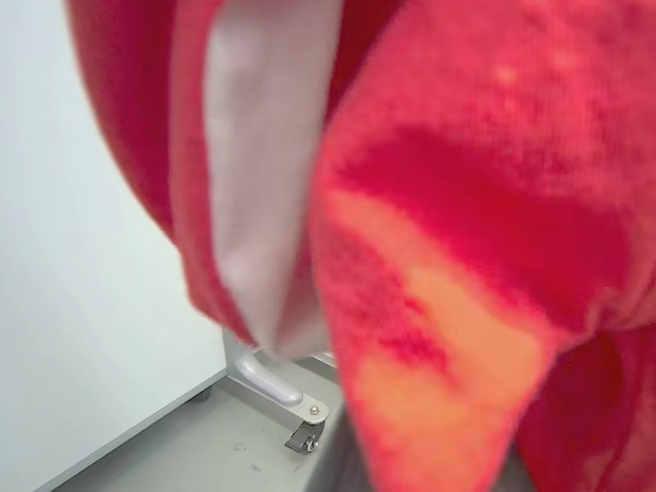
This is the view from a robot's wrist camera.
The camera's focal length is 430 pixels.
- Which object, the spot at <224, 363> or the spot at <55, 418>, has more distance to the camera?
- the spot at <224, 363>
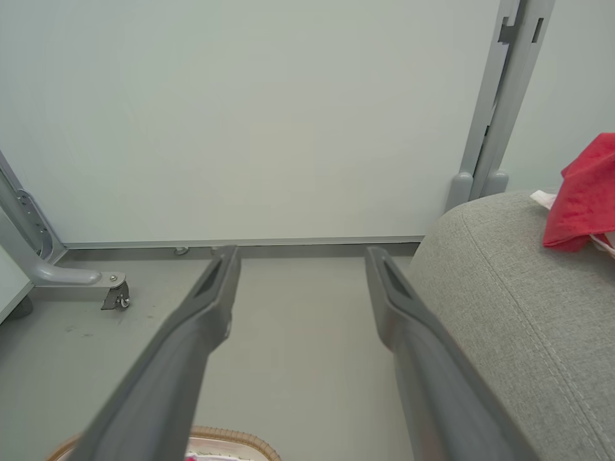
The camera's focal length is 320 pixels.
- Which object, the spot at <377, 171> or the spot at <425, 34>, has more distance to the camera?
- the spot at <377, 171>
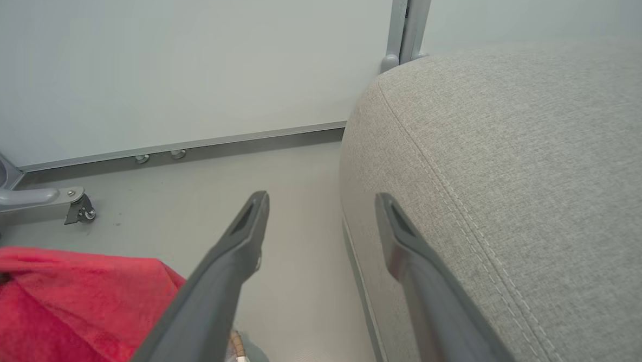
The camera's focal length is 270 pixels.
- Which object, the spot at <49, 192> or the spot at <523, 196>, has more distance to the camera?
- the spot at <49, 192>
